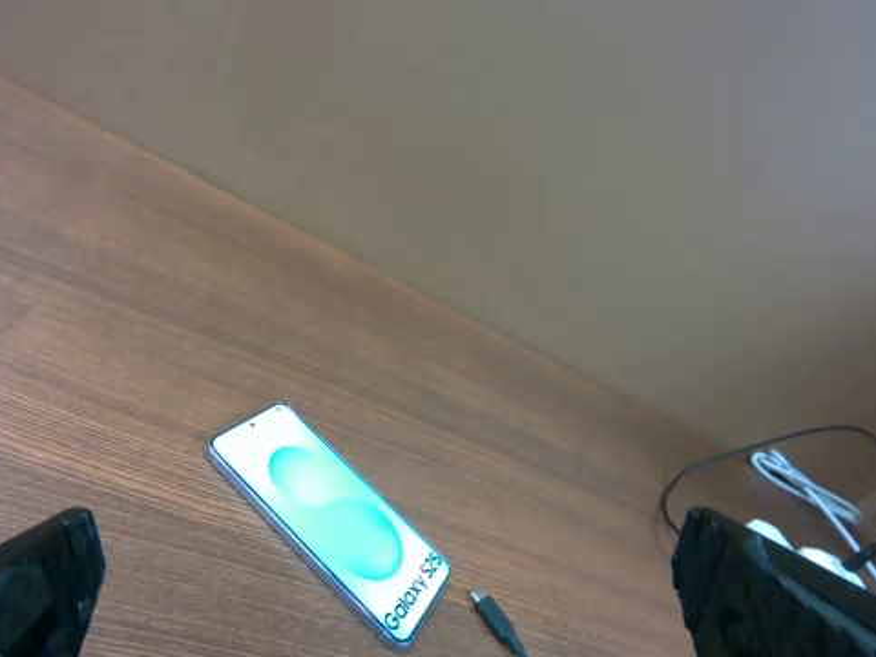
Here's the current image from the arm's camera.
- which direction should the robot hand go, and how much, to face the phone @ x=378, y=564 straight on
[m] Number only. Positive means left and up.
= [+0.008, -0.176]
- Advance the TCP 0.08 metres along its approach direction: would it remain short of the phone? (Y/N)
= Y
